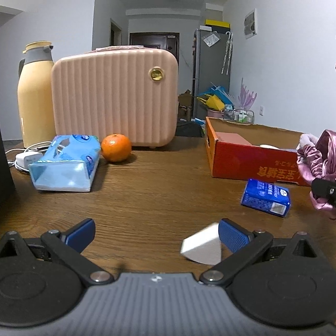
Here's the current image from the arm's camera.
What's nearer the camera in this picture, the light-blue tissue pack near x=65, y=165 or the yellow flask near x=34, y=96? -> In this photo, of the light-blue tissue pack near x=65, y=165 and the yellow flask near x=34, y=96, the one closer to the camera is the light-blue tissue pack.
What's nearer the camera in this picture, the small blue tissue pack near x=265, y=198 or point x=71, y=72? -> In this photo, of the small blue tissue pack near x=265, y=198 and point x=71, y=72, the one closer to the camera is the small blue tissue pack near x=265, y=198.
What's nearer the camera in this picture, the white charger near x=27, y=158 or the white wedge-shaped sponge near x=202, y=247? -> In this photo, of the white charger near x=27, y=158 and the white wedge-shaped sponge near x=202, y=247, the one closer to the camera is the white wedge-shaped sponge.
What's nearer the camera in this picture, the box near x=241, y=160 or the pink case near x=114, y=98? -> In this photo, of the box near x=241, y=160 and the pink case near x=114, y=98, the one closer to the camera is the box.
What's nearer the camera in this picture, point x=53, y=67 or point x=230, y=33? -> In this photo, of point x=53, y=67 and point x=230, y=33, the one closer to the camera is point x=53, y=67.
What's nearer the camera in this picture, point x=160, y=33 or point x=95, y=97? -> In this photo, of point x=160, y=33 and point x=95, y=97, the one closer to the camera is point x=95, y=97.
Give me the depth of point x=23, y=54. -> Point x=23, y=54 lies at roughly 1977 mm from the camera.
